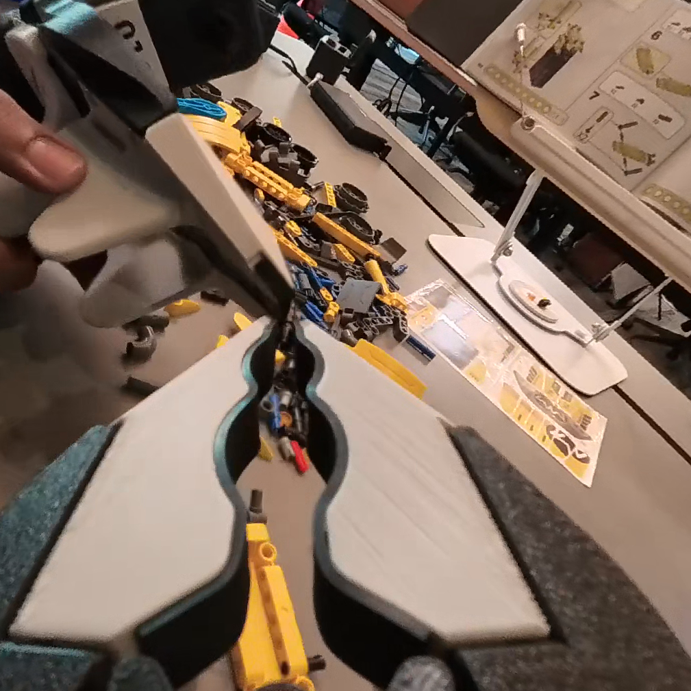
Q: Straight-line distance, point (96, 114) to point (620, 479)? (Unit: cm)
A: 42.4cm
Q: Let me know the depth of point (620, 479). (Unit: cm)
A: 43.4cm
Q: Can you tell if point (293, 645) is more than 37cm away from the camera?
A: no
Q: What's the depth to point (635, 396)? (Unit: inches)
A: 23.5in
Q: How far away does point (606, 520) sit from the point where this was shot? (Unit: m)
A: 0.379m
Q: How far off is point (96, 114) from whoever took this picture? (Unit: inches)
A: 6.9in
